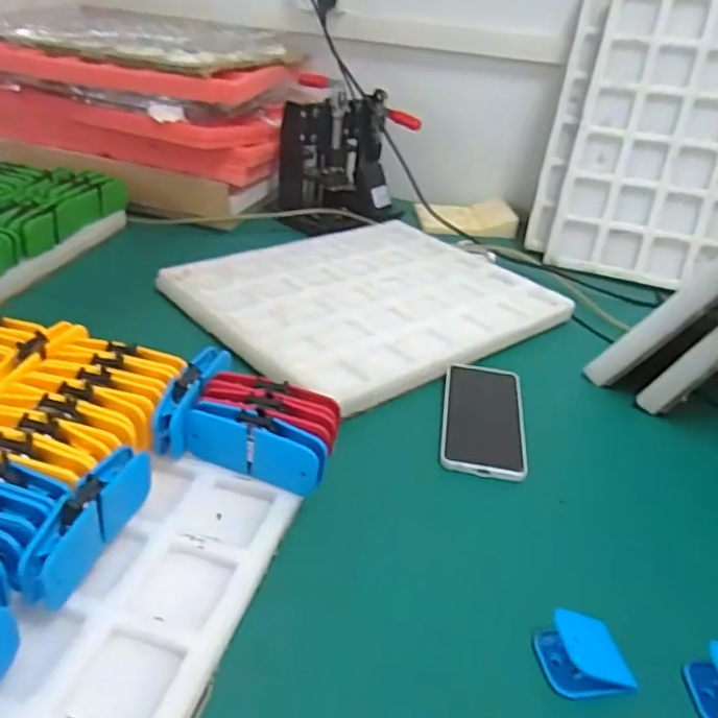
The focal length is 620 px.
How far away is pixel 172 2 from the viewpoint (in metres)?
1.204

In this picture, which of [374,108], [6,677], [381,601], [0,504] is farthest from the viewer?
[374,108]

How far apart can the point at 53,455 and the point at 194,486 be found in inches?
4.11

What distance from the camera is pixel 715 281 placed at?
598 millimetres

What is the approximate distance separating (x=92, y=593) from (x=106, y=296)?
0.461 m

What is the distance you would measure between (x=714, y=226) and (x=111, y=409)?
2.883ft

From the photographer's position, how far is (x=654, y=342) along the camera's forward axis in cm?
65.7

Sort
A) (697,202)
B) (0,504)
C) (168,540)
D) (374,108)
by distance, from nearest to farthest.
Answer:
(0,504) → (168,540) → (697,202) → (374,108)

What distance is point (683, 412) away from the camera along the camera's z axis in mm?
685

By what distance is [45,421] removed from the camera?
0.457 m

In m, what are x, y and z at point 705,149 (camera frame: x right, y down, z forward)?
(0.513, -0.309, 0.921)

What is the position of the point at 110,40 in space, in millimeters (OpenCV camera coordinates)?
(-378, -484, 946)

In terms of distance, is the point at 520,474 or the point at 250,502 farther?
the point at 520,474

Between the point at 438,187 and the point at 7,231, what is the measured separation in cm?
75.6

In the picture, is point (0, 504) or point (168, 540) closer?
point (0, 504)

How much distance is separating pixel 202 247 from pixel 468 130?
54.1 centimetres

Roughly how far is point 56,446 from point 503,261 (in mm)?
750

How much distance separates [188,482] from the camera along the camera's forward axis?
1.601ft

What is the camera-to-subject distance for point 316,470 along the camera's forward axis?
1.549 ft

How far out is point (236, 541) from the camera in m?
0.442

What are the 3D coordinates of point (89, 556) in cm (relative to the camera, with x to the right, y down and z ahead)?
(-17.4, 12.8, 40.2)

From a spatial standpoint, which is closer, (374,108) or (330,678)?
(330,678)

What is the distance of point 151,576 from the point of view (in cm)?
41.3
